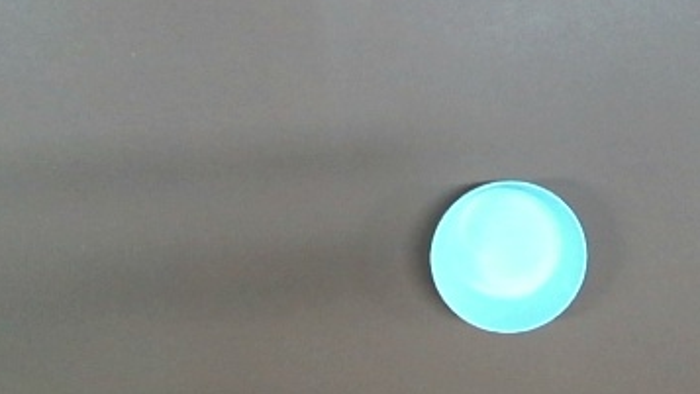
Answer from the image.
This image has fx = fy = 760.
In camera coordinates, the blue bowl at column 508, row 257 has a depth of 61.1 cm.
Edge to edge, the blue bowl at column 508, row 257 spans 12.2 cm.
